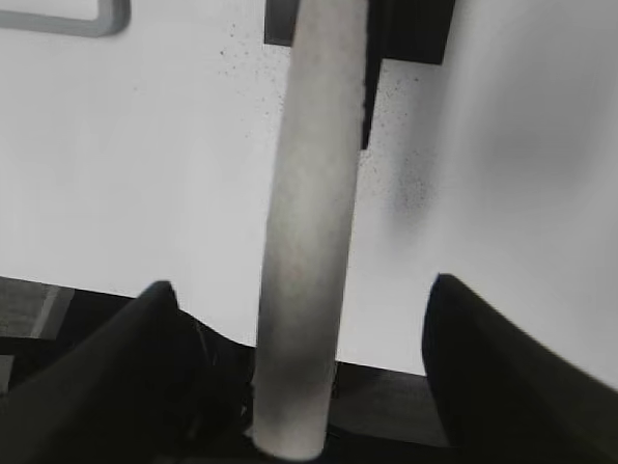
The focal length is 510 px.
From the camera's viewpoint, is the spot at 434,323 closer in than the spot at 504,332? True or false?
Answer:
False
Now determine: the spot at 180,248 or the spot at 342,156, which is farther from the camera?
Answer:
The spot at 180,248
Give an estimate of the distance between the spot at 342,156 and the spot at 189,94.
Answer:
About 17.1 cm
